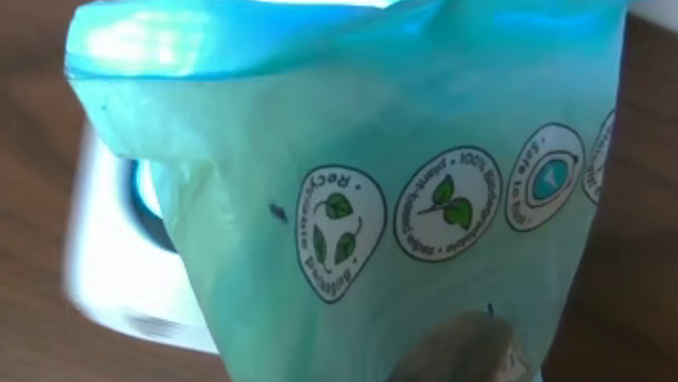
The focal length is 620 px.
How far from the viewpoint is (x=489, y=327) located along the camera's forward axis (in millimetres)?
100

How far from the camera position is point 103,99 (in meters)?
0.065

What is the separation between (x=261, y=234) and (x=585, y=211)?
6.0 cm

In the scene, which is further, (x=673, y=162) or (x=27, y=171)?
(x=673, y=162)

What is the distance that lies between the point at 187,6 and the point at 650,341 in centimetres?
20.7

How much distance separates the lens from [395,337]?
8.4 cm

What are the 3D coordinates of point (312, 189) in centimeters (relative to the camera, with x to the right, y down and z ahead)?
(-0.3, 0.0, 7.1)

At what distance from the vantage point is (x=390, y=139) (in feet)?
0.250

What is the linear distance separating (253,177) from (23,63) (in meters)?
0.165

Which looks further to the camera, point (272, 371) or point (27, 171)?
point (27, 171)

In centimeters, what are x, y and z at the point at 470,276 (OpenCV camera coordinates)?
(1.9, 1.3, 9.2)

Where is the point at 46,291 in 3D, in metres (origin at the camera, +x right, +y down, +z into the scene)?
(-0.091, 0.031, 0.185)

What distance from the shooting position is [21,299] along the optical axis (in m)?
0.183

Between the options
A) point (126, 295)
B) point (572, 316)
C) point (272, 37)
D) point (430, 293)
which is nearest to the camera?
point (272, 37)

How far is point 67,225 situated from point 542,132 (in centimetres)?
15.3

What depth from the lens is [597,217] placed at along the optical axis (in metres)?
0.222

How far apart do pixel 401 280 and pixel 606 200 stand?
166 millimetres

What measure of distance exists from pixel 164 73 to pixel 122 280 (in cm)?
13.7

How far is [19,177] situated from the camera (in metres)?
0.190

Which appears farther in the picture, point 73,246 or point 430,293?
point 73,246

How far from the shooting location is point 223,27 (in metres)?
0.066

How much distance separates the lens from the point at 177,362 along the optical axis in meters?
0.188

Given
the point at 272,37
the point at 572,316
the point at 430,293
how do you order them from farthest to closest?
the point at 572,316 > the point at 430,293 > the point at 272,37
